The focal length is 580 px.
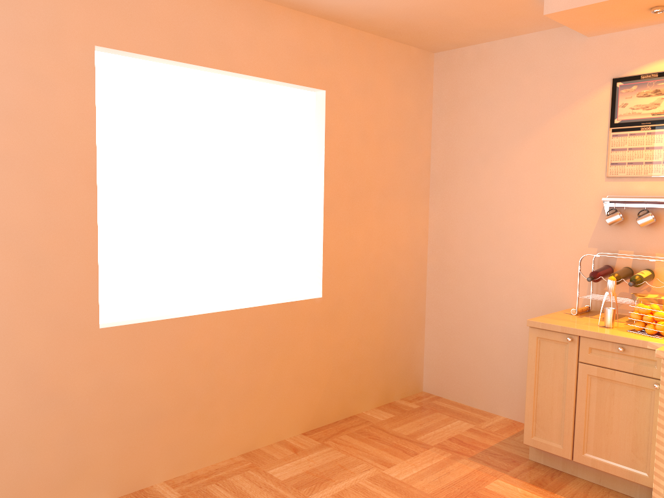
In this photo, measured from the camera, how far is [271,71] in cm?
343

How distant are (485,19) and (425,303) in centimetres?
216

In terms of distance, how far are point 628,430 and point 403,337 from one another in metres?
1.81

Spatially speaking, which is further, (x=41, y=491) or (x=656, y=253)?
(x=656, y=253)

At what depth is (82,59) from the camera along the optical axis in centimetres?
268

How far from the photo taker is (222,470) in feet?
10.8

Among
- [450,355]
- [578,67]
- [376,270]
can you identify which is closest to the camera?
[578,67]

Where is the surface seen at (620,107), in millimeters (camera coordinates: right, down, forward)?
(1757, -858, 3498)

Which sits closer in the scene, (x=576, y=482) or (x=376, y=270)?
(x=576, y=482)

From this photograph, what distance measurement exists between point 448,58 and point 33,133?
3.02 meters

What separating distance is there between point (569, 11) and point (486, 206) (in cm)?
146

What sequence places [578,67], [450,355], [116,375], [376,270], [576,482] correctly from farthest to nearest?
1. [450,355]
2. [376,270]
3. [578,67]
4. [576,482]
5. [116,375]

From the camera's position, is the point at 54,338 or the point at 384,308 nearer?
the point at 54,338

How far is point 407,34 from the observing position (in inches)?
156

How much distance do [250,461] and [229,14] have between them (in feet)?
8.43

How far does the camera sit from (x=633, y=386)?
9.70 ft

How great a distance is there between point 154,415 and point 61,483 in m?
0.52

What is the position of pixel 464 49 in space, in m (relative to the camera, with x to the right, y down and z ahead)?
(0.99, -1.48, 4.28)

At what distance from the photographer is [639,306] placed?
3.05 metres

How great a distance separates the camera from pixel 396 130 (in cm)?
424

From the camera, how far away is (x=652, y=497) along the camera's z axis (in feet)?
9.15

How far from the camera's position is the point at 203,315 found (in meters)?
3.23

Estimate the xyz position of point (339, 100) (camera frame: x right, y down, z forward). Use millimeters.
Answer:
(50, -989, 3823)
